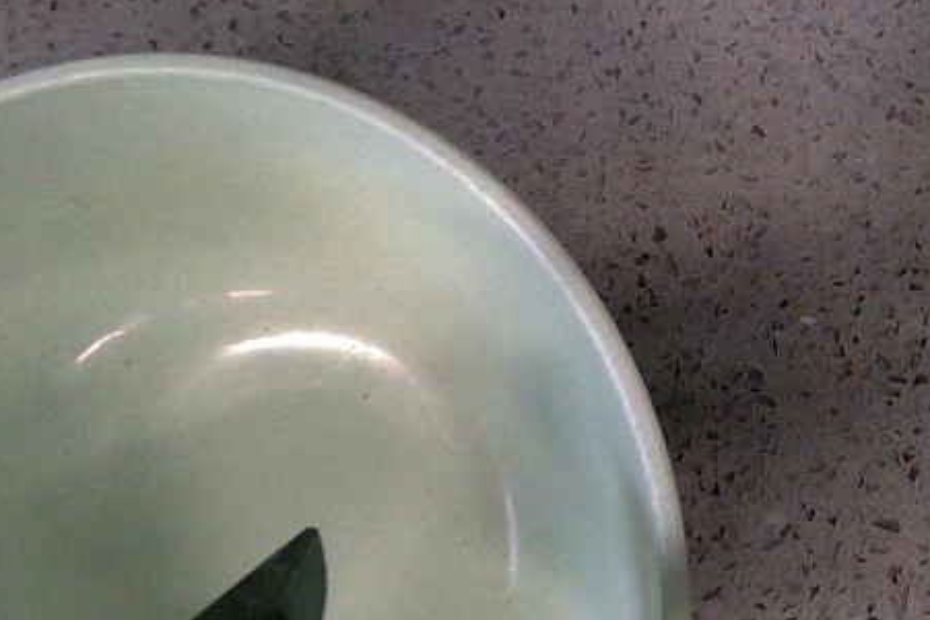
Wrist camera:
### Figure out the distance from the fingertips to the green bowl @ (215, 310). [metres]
I estimate 0.079 m.

